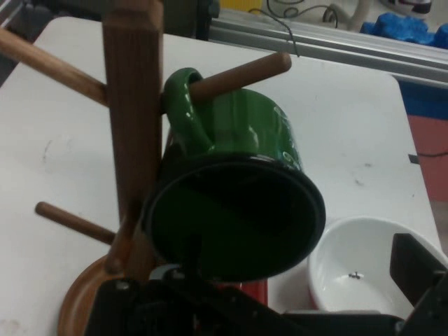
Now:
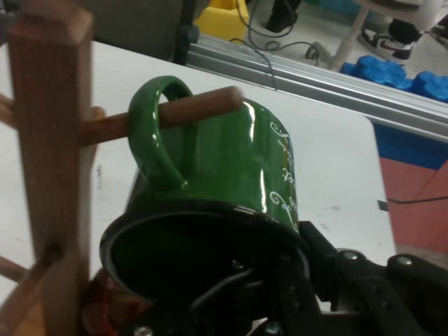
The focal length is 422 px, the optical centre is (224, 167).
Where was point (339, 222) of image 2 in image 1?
[371, 178]
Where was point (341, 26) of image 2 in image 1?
out of view
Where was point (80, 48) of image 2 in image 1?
[159, 32]
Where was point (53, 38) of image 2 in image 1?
[140, 26]
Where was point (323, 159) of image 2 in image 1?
[351, 119]
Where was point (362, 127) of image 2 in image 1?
[388, 86]
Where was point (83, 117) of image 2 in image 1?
[160, 90]
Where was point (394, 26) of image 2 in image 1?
out of view
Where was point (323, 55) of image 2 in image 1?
[341, 17]
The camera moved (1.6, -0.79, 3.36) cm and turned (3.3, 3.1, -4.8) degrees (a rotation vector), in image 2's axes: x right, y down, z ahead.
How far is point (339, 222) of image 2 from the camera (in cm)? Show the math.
Match in image 1: (371, 178)
Lens distortion: small
Corrected for the turn = (371, 178) rotated by (-3.3, -3.1, 4.8) degrees = (344, 213)
Disparity in y = 213 − 222 = -9 px, too small to triangulate
Depth by eye ≈ 55.3 cm
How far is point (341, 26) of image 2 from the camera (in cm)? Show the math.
Match in image 1: out of view, so can't triangulate
Depth by eye ≈ 271.7 cm
